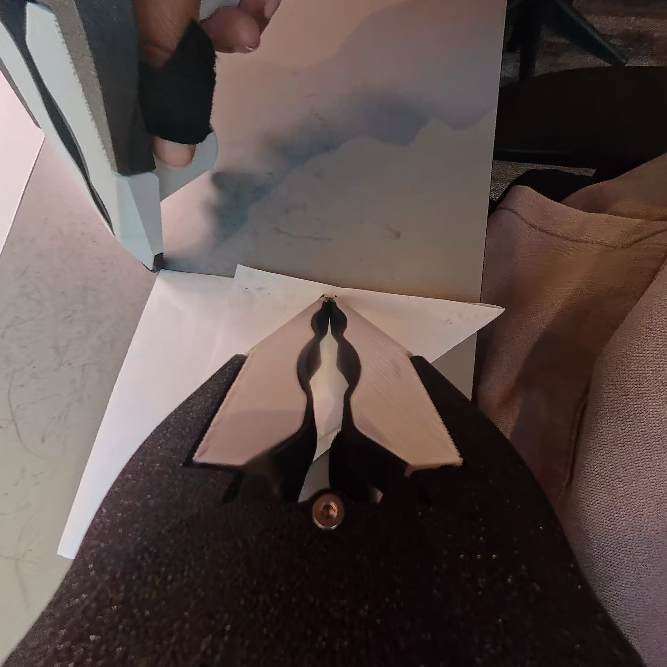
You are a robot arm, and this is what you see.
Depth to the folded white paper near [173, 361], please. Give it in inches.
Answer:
6.0
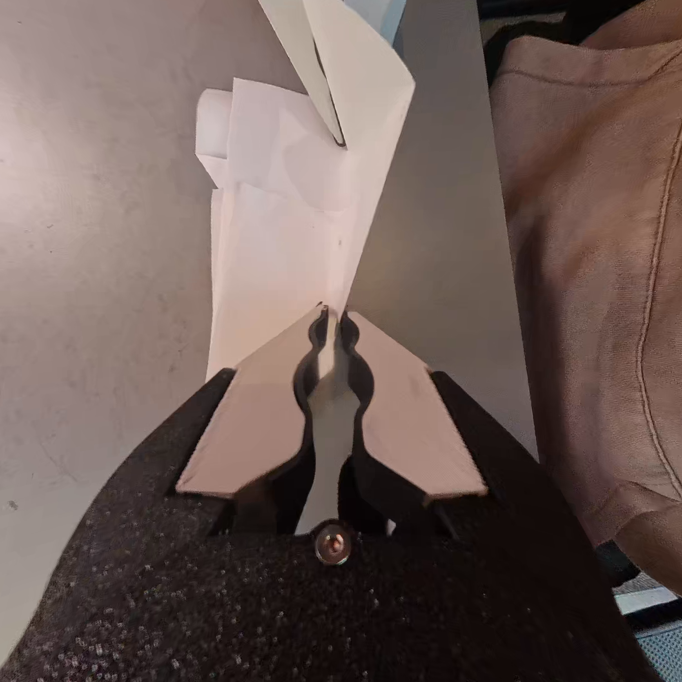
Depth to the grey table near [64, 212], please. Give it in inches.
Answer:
6.1
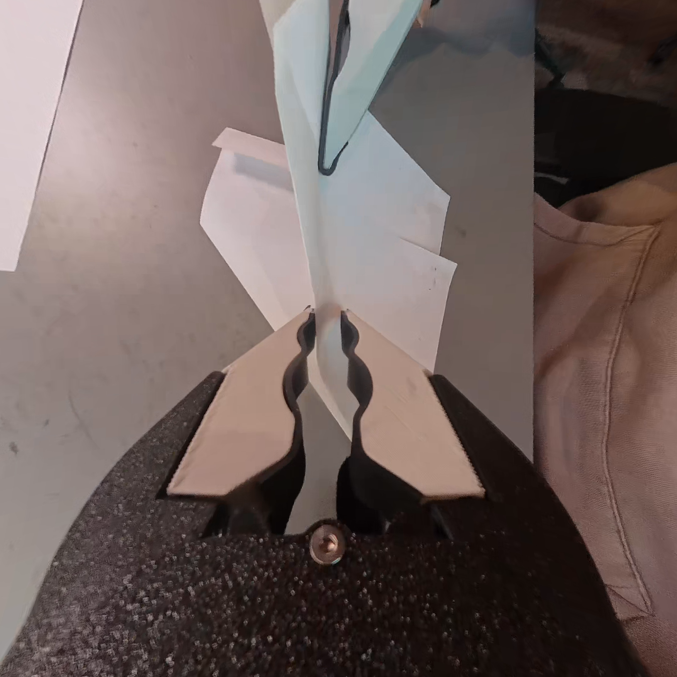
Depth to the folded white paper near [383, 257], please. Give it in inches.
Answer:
7.4
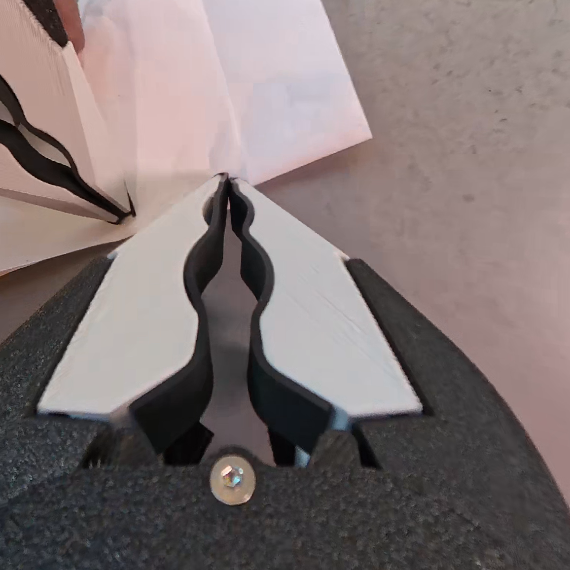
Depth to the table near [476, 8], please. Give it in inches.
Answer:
5.9
